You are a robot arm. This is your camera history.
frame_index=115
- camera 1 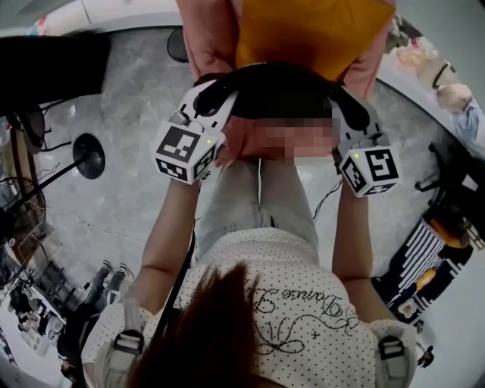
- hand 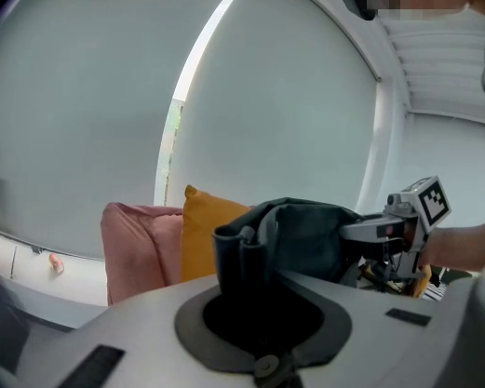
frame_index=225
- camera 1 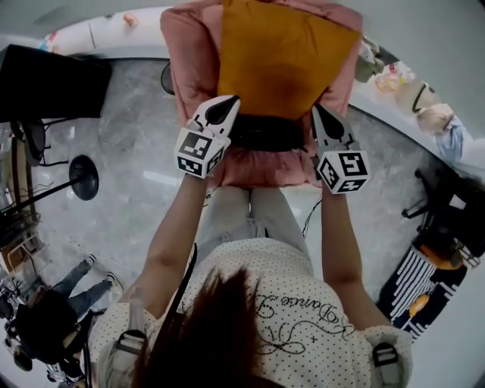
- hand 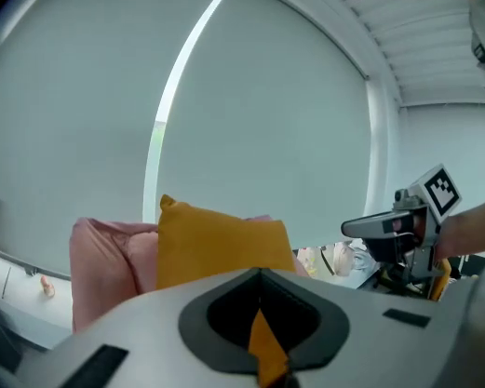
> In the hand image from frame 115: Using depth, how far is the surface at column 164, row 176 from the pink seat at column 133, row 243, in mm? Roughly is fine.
~348 millimetres
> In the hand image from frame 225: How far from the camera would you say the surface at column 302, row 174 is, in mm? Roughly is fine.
~785 millimetres
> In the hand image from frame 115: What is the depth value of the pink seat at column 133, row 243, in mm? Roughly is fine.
~275 millimetres
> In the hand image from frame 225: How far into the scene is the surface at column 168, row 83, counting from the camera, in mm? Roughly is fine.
~479 millimetres
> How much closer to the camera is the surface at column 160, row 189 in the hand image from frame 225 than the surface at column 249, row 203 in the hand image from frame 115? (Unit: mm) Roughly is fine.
221 millimetres
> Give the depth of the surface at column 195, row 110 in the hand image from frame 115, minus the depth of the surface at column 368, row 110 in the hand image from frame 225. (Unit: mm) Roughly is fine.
-525 millimetres
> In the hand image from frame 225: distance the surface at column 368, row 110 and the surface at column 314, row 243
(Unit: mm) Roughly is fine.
~1540 millimetres
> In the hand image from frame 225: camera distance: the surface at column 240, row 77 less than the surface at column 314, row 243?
yes
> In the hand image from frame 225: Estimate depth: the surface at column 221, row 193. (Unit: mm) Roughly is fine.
~632 millimetres
